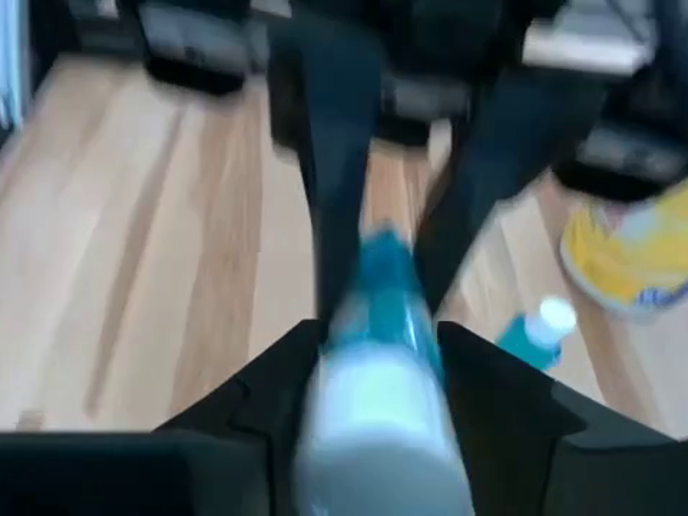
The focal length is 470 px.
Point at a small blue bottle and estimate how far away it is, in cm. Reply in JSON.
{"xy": [536, 331], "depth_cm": 27.9}
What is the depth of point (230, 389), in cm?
7.2
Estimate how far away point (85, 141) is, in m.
0.43
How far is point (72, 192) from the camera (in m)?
0.40
